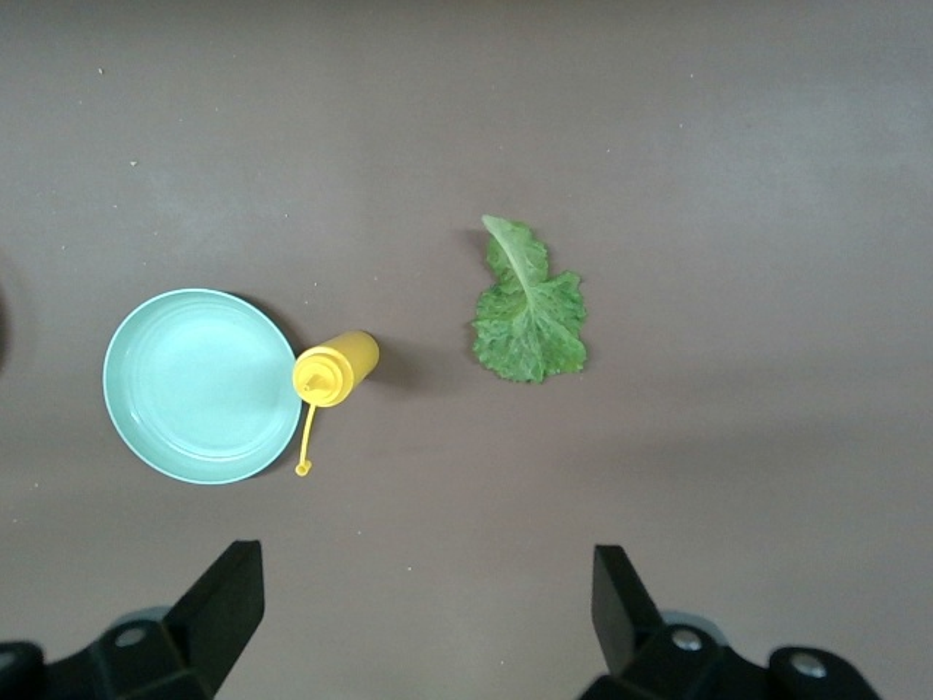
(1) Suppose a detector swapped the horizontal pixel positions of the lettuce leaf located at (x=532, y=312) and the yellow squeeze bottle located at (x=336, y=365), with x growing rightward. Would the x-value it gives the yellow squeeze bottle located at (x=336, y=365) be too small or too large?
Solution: too large
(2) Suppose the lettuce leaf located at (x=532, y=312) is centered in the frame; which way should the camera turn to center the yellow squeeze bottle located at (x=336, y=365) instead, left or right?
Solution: left
